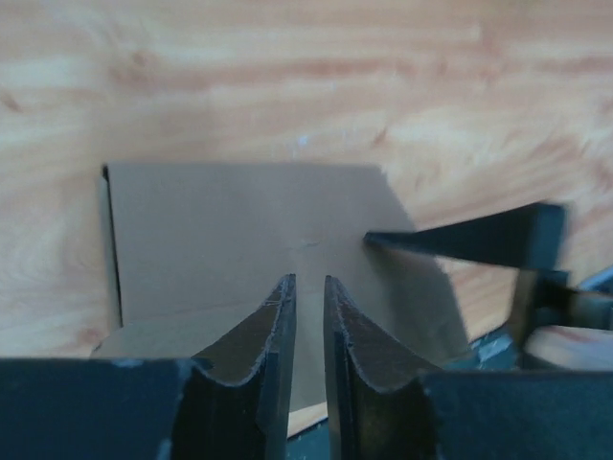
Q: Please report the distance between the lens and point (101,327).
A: 25.1 centimeters
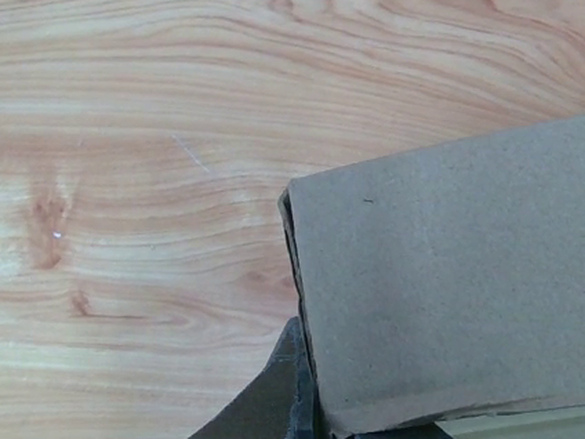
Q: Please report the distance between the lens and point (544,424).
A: 16.5 centimeters
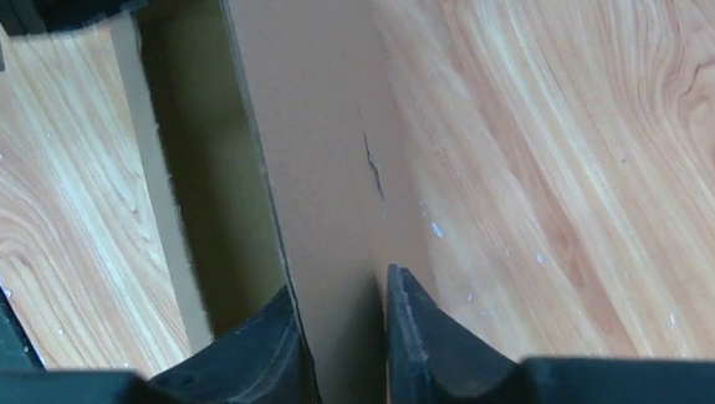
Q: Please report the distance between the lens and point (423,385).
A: 6.9 centimeters
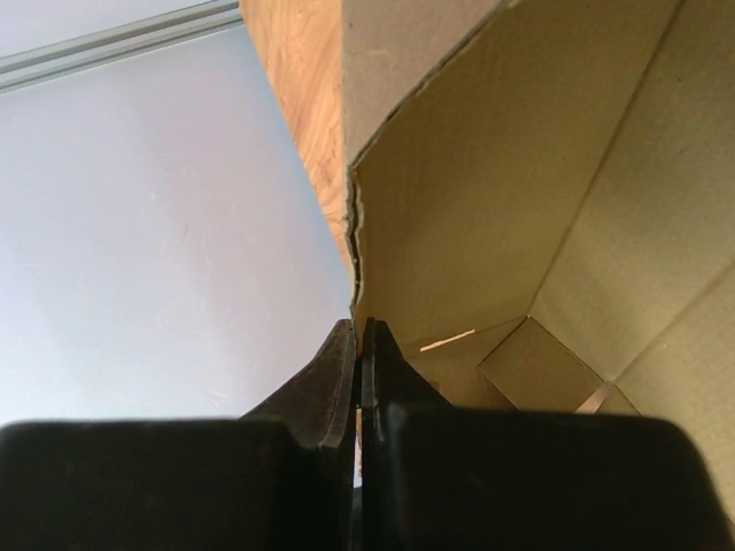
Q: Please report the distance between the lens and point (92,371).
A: 68.0 centimeters
